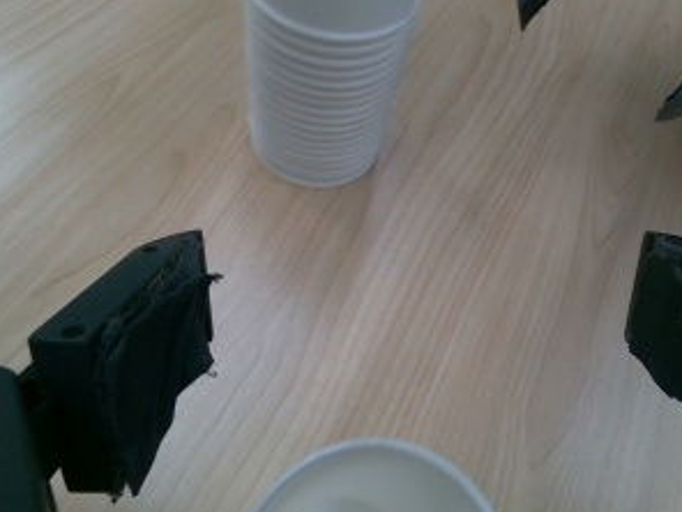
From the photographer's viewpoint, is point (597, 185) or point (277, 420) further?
point (597, 185)

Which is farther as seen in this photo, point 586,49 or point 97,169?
point 586,49

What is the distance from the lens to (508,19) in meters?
0.36

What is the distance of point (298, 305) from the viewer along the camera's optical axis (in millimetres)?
235

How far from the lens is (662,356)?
0.09 m

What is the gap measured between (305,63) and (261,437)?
152 mm

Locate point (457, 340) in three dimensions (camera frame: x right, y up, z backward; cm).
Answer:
(5.6, -4.0, -23.6)

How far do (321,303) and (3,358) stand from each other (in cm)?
13.2

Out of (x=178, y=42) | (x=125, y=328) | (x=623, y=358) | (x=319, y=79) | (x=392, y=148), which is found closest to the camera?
(x=125, y=328)

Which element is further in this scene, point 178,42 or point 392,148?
point 178,42

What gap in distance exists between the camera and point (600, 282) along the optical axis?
0.858 feet

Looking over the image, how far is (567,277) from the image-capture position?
0.855ft

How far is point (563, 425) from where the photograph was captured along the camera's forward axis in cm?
22.2

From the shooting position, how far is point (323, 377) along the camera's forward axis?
22.0 centimetres

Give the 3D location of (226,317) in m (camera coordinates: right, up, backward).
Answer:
(-0.051, -0.027, -0.229)

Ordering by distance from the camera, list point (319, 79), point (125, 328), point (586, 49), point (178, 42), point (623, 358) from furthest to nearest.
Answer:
point (586, 49) → point (178, 42) → point (623, 358) → point (319, 79) → point (125, 328)

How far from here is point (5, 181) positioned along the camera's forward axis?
0.817 ft

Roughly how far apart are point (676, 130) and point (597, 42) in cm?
9.1

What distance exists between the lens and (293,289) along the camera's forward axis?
239 mm

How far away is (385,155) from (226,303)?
12.3 cm

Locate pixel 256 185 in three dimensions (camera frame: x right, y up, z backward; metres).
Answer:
(-0.044, 0.037, -0.265)

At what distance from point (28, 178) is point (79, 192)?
2.5cm

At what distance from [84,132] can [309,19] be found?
151mm
